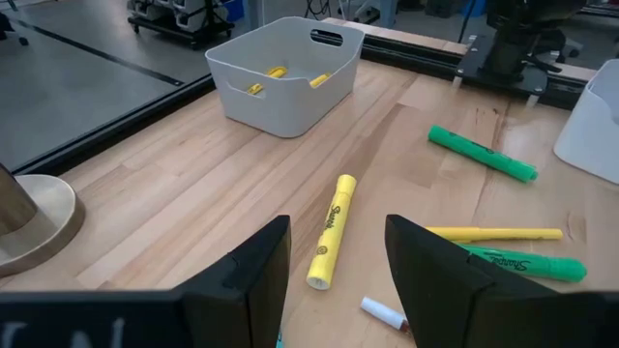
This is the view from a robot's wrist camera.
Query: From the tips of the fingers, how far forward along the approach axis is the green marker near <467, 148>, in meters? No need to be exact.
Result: 0.25 m.
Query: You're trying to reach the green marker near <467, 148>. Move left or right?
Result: Right.
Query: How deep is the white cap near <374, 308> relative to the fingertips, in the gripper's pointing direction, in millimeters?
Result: 83 mm.
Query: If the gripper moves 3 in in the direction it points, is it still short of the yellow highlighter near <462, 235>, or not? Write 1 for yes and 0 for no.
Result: 1
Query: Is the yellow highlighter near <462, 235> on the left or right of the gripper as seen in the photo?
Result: Right.
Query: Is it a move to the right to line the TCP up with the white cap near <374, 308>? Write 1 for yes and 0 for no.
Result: 1
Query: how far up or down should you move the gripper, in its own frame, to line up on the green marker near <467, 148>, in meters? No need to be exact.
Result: Down: 0.04 m.
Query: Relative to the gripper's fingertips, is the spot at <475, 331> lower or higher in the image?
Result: Lower.
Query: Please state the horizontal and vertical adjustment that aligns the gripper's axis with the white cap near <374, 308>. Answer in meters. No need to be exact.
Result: Right: 0.03 m, down: 0.11 m.
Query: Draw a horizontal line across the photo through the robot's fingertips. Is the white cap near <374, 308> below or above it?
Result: Below.
